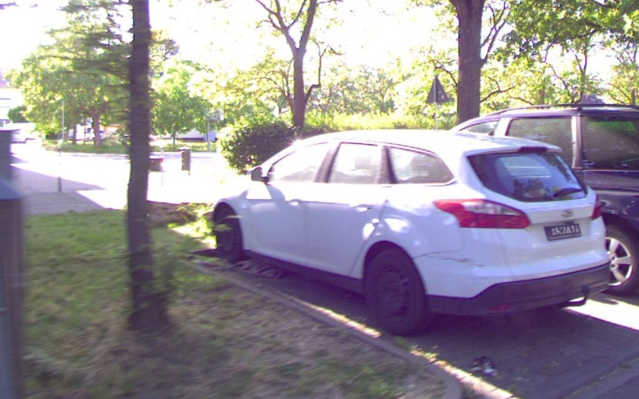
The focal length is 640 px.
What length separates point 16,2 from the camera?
31.5ft

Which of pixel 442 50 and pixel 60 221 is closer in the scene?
pixel 60 221

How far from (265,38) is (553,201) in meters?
19.7

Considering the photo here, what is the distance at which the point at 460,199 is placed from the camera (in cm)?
446

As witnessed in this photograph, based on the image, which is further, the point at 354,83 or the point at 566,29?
the point at 354,83

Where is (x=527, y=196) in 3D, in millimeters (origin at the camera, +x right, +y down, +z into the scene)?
(1441, -20, 4424)

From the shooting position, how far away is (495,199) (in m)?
4.32

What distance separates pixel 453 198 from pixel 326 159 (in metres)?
1.56

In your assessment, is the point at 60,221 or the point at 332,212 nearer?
the point at 332,212

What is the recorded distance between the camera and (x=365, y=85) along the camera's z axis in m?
68.2

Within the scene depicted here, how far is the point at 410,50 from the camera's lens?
25.1 m

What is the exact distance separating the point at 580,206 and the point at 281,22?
16.2 meters

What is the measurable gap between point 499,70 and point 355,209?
2405 centimetres

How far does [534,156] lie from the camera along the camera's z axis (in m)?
4.70

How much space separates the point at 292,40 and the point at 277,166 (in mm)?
14305

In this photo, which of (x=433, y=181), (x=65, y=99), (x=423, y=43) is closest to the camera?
(x=433, y=181)

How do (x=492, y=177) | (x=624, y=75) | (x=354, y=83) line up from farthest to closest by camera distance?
1. (x=354, y=83)
2. (x=624, y=75)
3. (x=492, y=177)

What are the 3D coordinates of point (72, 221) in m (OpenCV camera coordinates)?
(-3.50, 0.28, 9.45)

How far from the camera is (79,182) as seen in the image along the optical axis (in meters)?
17.1

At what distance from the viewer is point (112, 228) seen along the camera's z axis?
8747 mm

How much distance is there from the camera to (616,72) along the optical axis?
31.8 metres

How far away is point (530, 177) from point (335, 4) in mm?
19764

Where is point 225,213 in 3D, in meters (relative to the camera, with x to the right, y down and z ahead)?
(-1.01, 0.14, 7.07)
